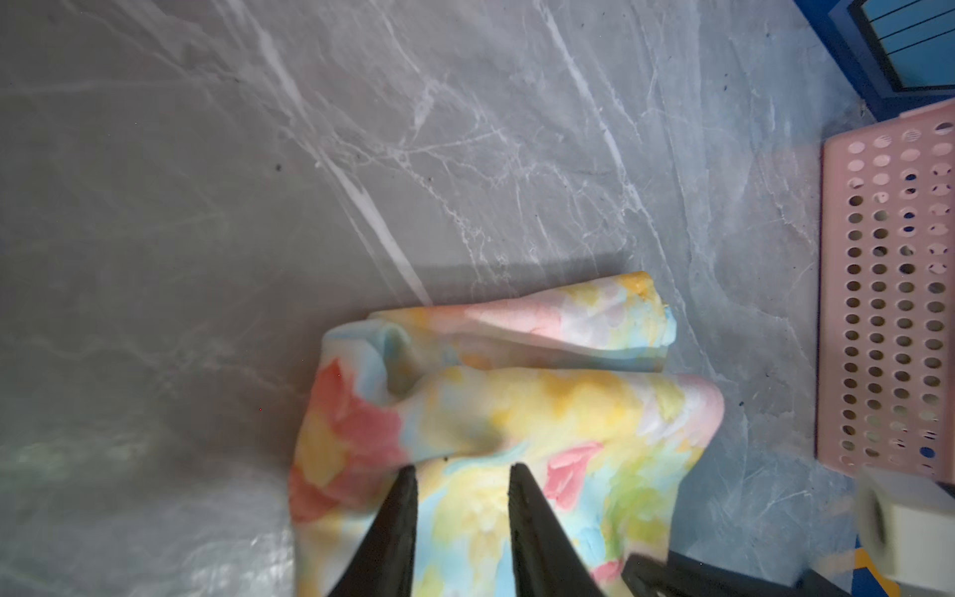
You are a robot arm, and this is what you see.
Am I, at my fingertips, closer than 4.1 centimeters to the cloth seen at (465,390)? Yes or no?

yes

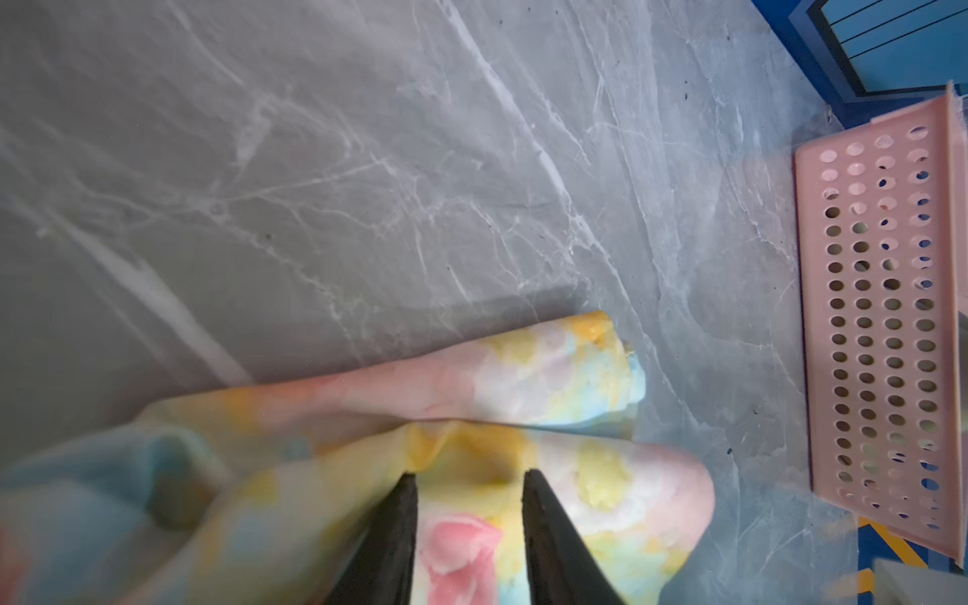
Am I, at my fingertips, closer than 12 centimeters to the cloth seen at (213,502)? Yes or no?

yes

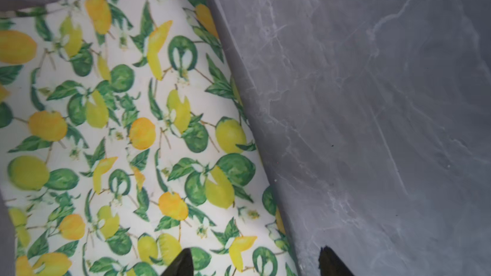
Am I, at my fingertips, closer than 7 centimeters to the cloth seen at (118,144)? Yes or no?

no

